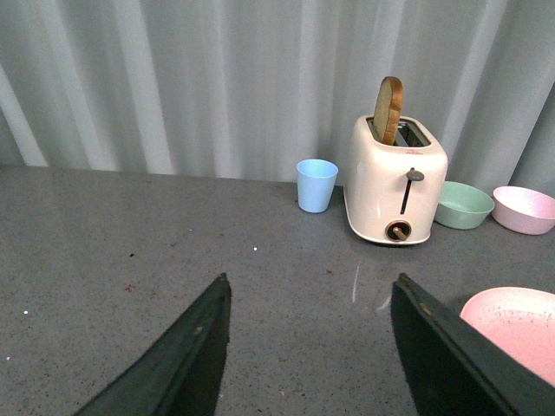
Input: What depth would a depth sensor at the camera report for the spot at column 87, row 256?
A. 11.1 inches
B. 5.8 inches
C. 21.3 inches
D. 3.0 inches
Output: C
Input: Tell me the distance from the viewpoint to the spot at column 238, row 38.
A. 25.1 inches
B. 6.5 inches
C. 16.0 inches
D. 10.2 inches
Output: A
Input: Depth estimate for the spot at column 65, row 30, please.
A. 24.8 inches
B. 14.5 inches
C. 42.5 inches
Output: A
